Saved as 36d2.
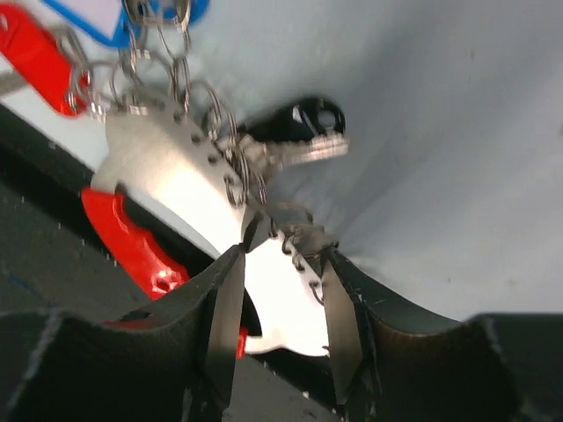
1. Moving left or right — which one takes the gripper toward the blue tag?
Left.
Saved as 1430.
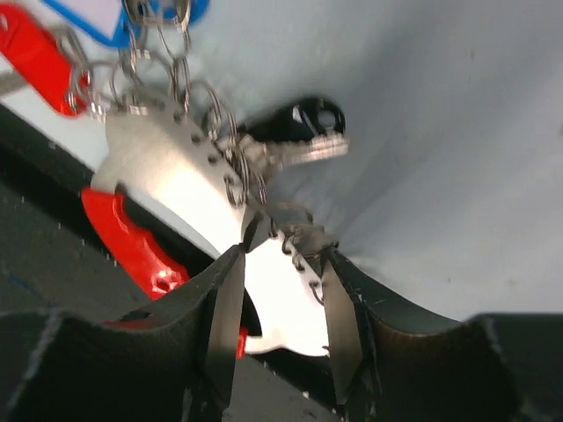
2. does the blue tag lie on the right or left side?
Left.
